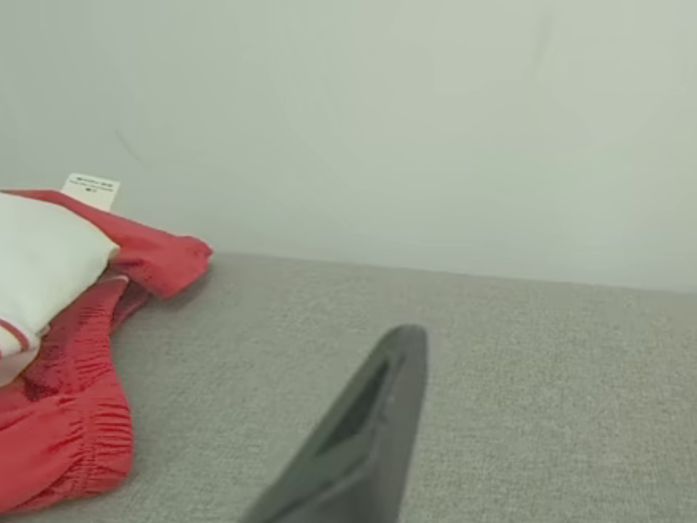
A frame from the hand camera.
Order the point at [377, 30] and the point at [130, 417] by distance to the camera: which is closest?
point at [130, 417]
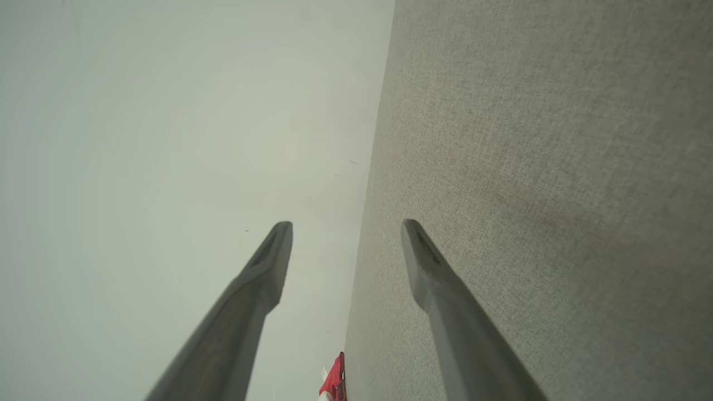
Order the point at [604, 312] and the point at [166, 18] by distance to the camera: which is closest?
point at [604, 312]
